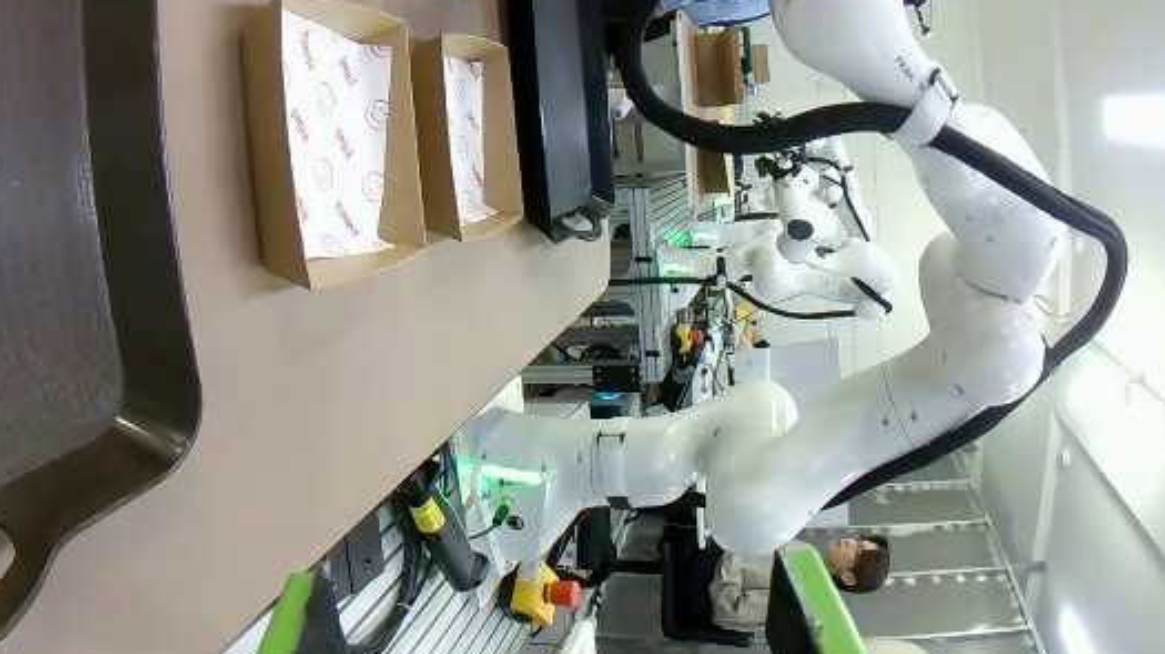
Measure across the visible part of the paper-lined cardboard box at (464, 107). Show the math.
Real span ≈ 16.0 cm
Edge pixels: (458, 33), (476, 238)
Apparent span = √((476 - 458)² + (238 - 33)²) = 206 px
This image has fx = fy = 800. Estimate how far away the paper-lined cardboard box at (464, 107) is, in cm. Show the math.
Depth = focal length · real span / apparent span = 800 · 16.0 / 206 = 62.1 cm
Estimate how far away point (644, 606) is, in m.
4.379
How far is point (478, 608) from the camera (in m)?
0.978
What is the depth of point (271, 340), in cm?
39.2
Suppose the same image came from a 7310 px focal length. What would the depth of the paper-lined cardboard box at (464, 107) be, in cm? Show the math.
Depth = focal length · real span / apparent span = 7310 · 16.0 / 206 = 567.8 cm
